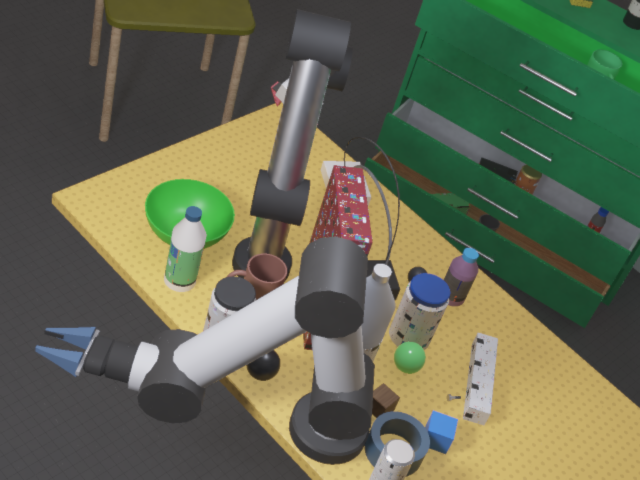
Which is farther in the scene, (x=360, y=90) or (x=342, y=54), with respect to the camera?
(x=360, y=90)

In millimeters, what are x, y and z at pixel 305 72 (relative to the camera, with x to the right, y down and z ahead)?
(-26, -297, 2000)

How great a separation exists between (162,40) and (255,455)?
172.2 cm

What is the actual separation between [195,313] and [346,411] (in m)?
0.412

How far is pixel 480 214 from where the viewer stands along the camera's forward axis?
3648 mm

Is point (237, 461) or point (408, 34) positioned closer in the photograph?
point (237, 461)

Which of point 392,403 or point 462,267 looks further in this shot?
point 462,267

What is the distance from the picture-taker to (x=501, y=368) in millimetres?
2220

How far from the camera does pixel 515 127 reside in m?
3.350

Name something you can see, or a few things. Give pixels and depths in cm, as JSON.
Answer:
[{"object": "block", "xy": [441, 431], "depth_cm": 201.5}, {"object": "bottle", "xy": [461, 276], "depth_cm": 224.9}]

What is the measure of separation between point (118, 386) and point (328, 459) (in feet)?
3.558

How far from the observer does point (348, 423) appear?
189.9cm

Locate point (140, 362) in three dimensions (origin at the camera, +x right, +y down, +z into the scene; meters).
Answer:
(-0.297, 0.203, 1.867)

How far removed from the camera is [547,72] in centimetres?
304.4

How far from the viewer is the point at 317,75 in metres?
2.004

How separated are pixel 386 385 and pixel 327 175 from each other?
0.577 meters

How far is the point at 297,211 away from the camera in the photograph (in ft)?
6.867

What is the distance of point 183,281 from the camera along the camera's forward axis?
2150mm
